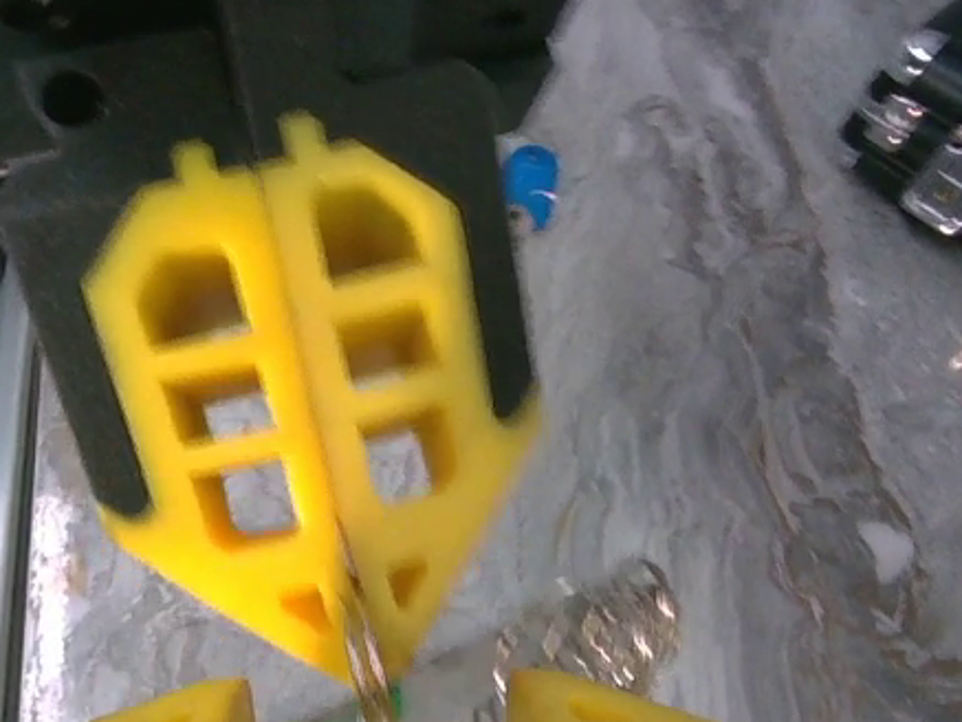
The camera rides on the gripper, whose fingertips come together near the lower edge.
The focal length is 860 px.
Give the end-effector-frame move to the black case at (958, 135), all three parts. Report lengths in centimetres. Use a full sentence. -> The arm brings its fingertips to the black case at (958, 135) by translating the gripper 22.2 centimetres right, 2.2 centimetres up and 26.2 centimetres forward.
